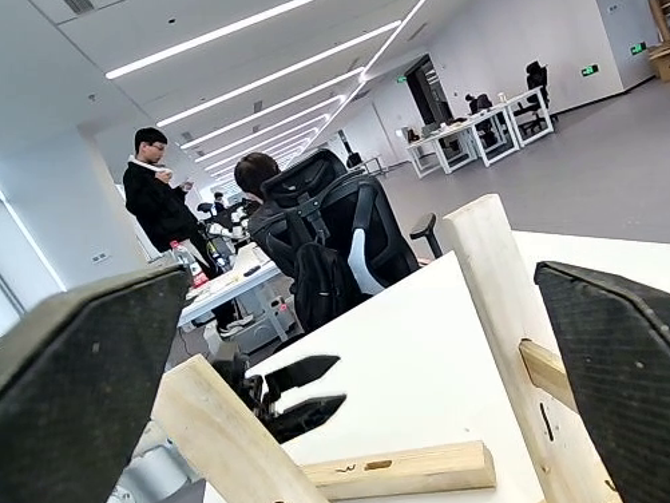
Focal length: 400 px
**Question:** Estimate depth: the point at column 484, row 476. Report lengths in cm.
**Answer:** approximately 33.1 centimeters

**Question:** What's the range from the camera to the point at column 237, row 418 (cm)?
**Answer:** approximately 23.7 centimeters

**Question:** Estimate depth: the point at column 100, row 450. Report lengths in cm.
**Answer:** approximately 6.8 centimeters

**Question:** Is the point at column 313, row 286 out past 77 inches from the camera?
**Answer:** nope

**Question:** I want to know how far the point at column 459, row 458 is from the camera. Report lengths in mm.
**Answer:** approximately 349 millimeters

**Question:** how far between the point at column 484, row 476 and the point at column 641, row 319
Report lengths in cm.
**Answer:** approximately 33.1 centimeters

